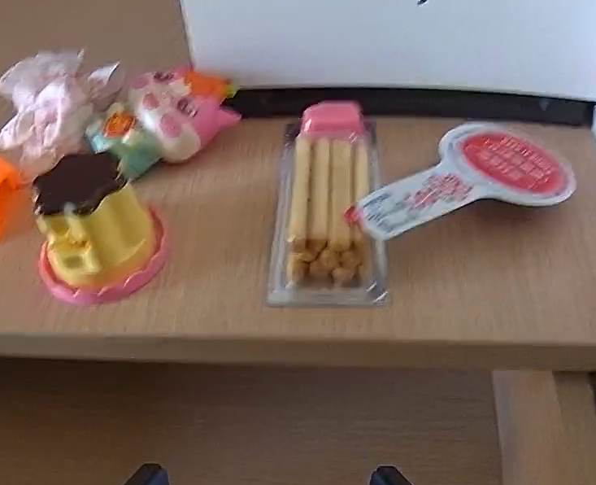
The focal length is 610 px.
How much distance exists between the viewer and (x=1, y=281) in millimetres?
226

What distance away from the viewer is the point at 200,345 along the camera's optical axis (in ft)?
0.658

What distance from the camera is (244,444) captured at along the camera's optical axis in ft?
0.941

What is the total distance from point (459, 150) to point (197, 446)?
0.187 m

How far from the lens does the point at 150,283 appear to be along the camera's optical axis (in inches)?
8.53

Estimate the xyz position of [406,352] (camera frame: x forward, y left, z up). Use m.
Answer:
(0.199, -0.037, -0.036)

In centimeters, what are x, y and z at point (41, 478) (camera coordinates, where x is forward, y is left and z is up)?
(27.7, 13.3, -11.9)

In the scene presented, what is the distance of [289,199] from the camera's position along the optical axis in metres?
0.240

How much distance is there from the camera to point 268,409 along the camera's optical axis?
11.80 inches

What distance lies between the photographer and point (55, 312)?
0.211 m

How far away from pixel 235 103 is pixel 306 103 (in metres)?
0.033

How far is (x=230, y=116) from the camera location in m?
0.271

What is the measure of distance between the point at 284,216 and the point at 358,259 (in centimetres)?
3.7

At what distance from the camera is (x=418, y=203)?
22.1 centimetres

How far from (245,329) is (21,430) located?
182 millimetres

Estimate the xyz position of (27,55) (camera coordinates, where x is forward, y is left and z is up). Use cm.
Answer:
(38.1, 18.5, 13.6)

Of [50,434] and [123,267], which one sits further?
[50,434]

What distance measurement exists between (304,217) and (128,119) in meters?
0.094

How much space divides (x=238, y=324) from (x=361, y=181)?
0.248 ft
